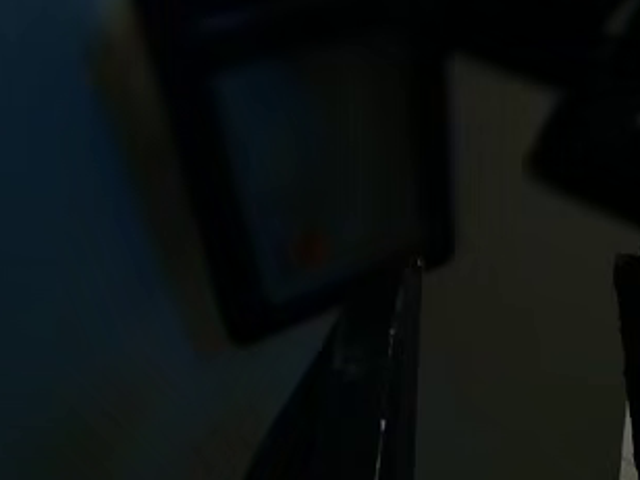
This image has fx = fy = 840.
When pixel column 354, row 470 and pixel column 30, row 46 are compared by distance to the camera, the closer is pixel column 354, row 470.
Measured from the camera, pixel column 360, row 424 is 0.080 m away.
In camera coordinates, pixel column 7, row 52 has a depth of 0.211 m.
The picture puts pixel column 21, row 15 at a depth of 0.209 m.
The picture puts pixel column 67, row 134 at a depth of 0.226 m.
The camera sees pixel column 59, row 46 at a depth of 0.216 m.
